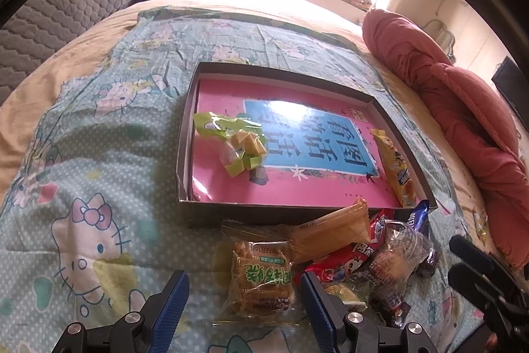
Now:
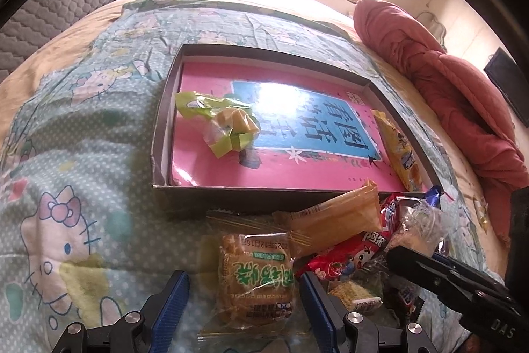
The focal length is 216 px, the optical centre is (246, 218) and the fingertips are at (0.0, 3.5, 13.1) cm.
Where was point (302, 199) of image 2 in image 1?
[301, 215]
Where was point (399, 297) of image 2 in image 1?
[384, 302]
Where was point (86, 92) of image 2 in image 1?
[109, 105]
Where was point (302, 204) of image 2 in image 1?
[301, 219]
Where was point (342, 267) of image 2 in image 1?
[334, 273]
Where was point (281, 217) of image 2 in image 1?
[283, 228]
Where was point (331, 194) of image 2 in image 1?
[326, 211]
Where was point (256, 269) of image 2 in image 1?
[261, 270]
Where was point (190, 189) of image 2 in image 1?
[209, 204]
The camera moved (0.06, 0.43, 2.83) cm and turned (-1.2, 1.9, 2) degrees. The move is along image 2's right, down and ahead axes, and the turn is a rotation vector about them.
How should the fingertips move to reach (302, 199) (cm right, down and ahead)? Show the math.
In image 1: (301, 215)
Lens distortion: too large to triangulate
Estimated depth ~ 13.4 cm
Right of the camera = (x - centre x) * depth / focal length = (302 - 246) * 13.4 / 216 = 3.5 cm
Down from the camera = (y - centre y) * depth / focal length = (199 - 218) * 13.4 / 216 = -1.2 cm
Offset = (right, down, depth) - fingertips = (3.5, -1.2, 13.4) - (0.0, 3.5, 13.1) = (3.5, -4.7, 0.3) cm
Between the fingers? no
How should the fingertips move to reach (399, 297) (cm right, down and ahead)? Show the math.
In image 1: (384, 302)
Lens distortion: too large to triangulate
Estimated depth ~ 13.2 cm
Right of the camera ~ 12.2 cm
Down from the camera ~ 6.3 cm
Offset = (right, down, depth) - fingertips = (12.2, 6.3, 13.2) - (0.0, 3.5, 13.1) = (12.2, 2.8, 0.1) cm
Between the fingers? no
